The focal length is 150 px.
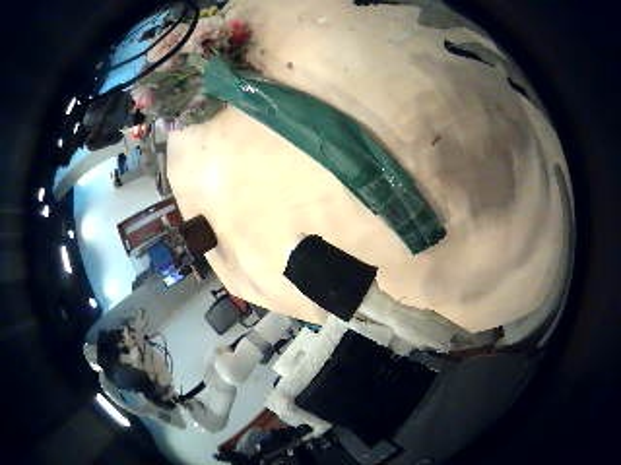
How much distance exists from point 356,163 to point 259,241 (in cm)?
21.8

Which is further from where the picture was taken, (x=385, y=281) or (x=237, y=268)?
(x=237, y=268)

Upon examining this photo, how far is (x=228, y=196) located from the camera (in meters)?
0.252

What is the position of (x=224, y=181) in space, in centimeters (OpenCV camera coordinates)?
(-15.0, -8.8, 23.8)

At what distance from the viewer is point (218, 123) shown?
0.588ft

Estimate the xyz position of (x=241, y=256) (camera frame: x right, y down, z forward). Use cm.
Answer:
(-16.0, 6.8, 34.3)

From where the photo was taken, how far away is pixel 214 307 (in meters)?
1.848

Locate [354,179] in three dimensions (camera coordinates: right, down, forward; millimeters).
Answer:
(31, -33, 91)

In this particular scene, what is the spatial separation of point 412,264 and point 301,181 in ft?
0.468

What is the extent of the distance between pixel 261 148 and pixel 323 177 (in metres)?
0.090

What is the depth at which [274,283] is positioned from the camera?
1.008 ft

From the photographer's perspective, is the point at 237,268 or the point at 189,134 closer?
the point at 189,134

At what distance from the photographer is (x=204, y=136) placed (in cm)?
21.4

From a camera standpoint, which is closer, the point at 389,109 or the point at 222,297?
the point at 389,109

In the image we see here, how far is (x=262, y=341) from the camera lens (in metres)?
0.391

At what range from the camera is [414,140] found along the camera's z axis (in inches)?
3.18

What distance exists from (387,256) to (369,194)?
7.8 cm

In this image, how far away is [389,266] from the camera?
0.457 ft

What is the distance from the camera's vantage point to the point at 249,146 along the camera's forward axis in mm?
169

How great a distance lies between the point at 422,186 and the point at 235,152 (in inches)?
9.05

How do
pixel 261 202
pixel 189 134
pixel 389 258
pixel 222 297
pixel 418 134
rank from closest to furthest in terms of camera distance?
pixel 418 134
pixel 389 258
pixel 261 202
pixel 189 134
pixel 222 297

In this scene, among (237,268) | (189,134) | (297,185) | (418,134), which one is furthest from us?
(237,268)

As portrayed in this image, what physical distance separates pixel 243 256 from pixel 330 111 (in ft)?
1.116
